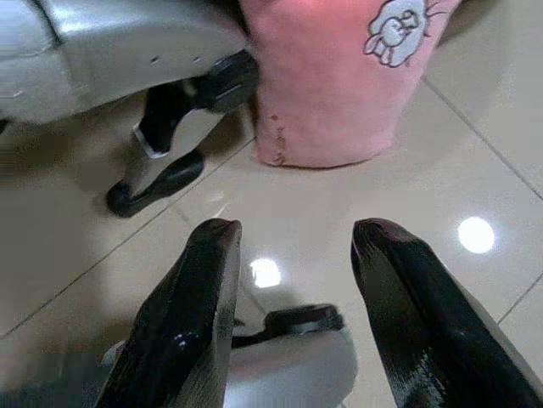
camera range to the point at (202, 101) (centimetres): 41.7
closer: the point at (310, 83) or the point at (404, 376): point at (404, 376)
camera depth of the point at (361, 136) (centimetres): 55.4
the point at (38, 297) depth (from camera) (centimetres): 58.3
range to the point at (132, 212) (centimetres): 61.1
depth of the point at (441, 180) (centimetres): 67.9
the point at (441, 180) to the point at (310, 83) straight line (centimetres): 38.8
